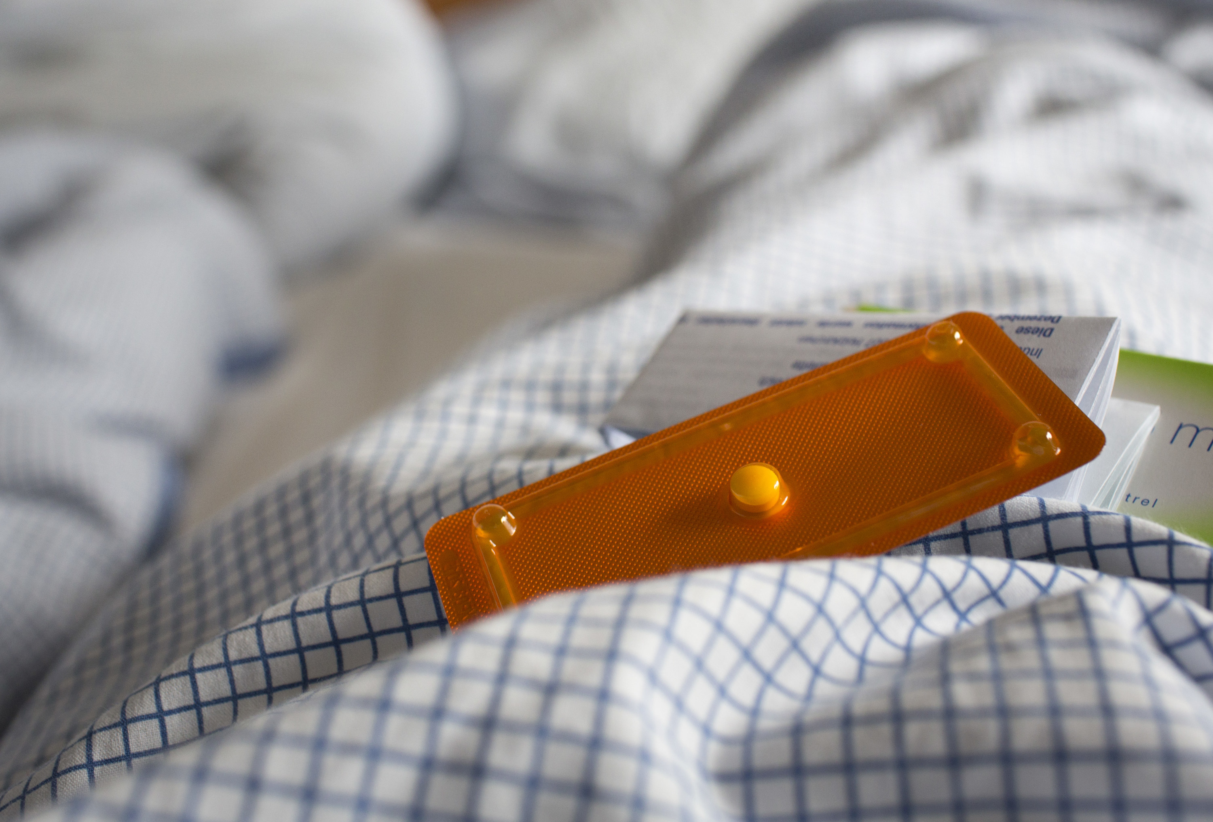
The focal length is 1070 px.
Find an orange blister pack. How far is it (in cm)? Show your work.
Position in the image: (780, 473)
Edges: (436, 570), (1061, 395)
Apparent size = sqrt((1061 - 436)^2 + (570 - 395)^2) = 649 px
Actual size: about 9.2 cm
Distance from the camera = focal length * actual size / apparent size = 1070 * 9.2 / 649 = 15.2 cm
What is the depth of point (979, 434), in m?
0.15
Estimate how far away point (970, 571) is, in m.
0.14
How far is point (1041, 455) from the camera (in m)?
0.14
